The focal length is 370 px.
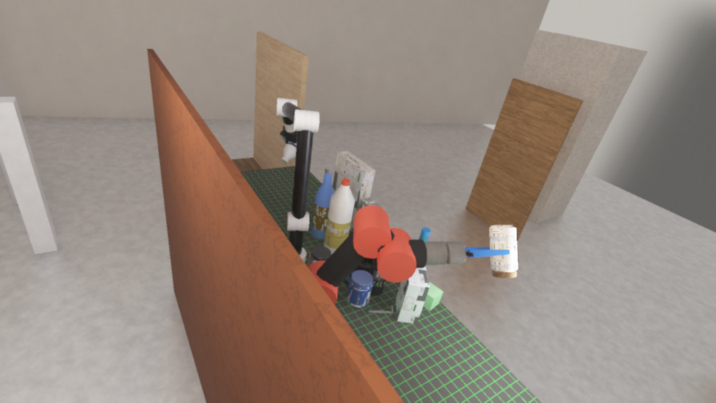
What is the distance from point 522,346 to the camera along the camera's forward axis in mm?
2110

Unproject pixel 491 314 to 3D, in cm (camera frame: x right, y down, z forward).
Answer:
(83.1, 70.2, 229.4)

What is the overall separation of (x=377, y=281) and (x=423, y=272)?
0.163 metres

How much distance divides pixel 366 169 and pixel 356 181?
64 millimetres

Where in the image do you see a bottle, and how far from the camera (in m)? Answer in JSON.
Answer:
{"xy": [339, 216], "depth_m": 1.326}

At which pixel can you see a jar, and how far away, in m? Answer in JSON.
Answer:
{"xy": [503, 241], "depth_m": 0.930}

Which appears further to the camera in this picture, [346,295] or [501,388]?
[346,295]

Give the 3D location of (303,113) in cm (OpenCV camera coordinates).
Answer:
(-16.6, -26.8, 112.2)

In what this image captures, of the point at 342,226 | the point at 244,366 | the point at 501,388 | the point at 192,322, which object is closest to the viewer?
the point at 244,366

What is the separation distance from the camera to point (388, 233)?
87.8 cm

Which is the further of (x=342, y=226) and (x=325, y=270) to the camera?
(x=342, y=226)

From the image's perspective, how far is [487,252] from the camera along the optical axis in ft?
2.986

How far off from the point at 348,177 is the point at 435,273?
1.324m

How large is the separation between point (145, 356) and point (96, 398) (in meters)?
0.229

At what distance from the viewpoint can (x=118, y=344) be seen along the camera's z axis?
171.7 cm

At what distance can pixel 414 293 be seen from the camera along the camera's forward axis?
44.44 inches

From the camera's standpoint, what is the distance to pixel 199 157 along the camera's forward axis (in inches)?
35.19

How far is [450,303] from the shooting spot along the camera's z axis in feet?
7.608

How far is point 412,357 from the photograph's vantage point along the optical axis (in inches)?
42.61

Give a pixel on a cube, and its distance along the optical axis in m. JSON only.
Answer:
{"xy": [432, 297], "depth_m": 1.233}
